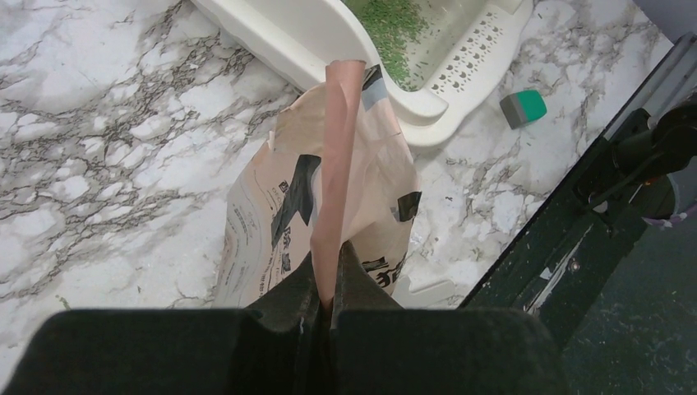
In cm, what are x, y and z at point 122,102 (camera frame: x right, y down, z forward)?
(-23.8, -10.3, 36.7)

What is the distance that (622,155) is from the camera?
1.578ft

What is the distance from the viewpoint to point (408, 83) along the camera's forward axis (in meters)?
0.448

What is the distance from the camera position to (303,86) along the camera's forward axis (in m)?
0.348

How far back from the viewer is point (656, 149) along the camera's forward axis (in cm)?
42.6

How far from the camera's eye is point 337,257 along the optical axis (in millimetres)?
112

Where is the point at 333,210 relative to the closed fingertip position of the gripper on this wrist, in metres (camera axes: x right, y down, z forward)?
(0.002, -0.016, -0.053)

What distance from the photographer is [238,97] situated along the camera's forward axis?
0.397 m

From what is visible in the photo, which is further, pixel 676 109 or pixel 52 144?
pixel 676 109

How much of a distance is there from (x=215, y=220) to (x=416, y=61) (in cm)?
31.5

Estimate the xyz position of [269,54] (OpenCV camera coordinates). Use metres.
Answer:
(-0.079, -0.141, 0.340)

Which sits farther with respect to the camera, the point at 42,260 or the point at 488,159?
the point at 488,159

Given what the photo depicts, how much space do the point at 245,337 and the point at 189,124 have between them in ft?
1.282

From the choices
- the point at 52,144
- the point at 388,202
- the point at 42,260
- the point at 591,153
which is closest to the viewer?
the point at 388,202

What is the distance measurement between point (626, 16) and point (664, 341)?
1.662ft

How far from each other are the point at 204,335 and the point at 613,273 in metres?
0.563

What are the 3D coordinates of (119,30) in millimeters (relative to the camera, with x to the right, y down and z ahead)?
(-252, -185, 382)

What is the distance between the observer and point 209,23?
1.341 ft

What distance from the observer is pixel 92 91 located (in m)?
0.362

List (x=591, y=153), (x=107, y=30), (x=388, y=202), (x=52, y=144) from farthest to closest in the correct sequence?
(x=591, y=153)
(x=107, y=30)
(x=52, y=144)
(x=388, y=202)

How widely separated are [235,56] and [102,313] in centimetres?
42.8

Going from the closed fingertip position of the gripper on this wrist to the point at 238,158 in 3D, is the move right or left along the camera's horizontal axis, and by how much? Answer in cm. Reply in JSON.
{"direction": "left", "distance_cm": 11.4}

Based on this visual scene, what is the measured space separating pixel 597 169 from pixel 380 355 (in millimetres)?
572

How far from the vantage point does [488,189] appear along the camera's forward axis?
447 millimetres

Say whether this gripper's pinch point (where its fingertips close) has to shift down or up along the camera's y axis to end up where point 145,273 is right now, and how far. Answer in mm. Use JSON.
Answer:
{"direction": "down", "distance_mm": 50}

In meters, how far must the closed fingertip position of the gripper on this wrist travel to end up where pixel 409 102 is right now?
0.220

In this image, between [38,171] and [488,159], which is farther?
[488,159]
